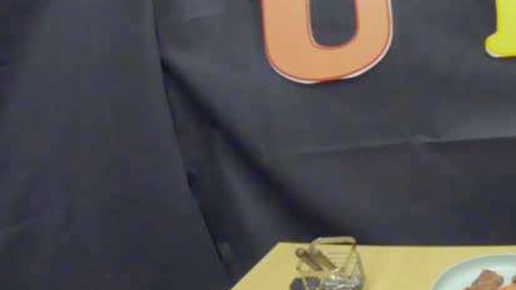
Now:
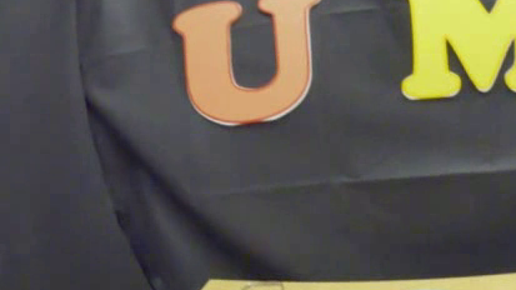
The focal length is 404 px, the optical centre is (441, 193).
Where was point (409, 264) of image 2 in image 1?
[490, 229]
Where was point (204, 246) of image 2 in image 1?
[276, 208]
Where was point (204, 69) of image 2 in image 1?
[282, 29]
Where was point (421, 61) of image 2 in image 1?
[505, 19]
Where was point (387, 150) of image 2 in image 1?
[473, 109]
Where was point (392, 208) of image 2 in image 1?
[478, 170]
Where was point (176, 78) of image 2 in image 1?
[254, 38]
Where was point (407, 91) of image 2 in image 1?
[491, 49]
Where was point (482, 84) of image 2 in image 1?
out of view
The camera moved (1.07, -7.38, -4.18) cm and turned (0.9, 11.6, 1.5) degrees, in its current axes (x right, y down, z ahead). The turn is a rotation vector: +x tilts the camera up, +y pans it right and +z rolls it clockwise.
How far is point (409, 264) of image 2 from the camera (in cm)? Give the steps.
In image 1: (490, 229)
Lens distortion: too large to triangulate
Depth ≈ 88.3 cm
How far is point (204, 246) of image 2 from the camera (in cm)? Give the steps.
In image 1: (276, 208)
Lens distortion: too large to triangulate
Depth ≈ 81.9 cm
